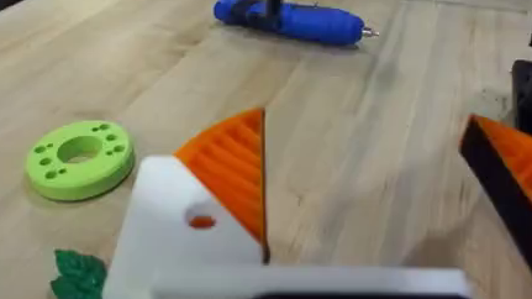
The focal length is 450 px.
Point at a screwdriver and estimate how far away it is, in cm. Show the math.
Pixel: (307, 22)
Edges: (215, 7), (378, 34)
Size in the image = sqrt((378 - 215)^2 + (34 - 7)^2) = 165 px
True size ≈ 22.7 cm
Depth = focal length * true size / size in the image = 450 * 22.7 / 165 = 61.9 cm
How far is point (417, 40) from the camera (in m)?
0.613
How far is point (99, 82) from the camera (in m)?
0.519
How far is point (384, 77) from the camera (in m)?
0.536
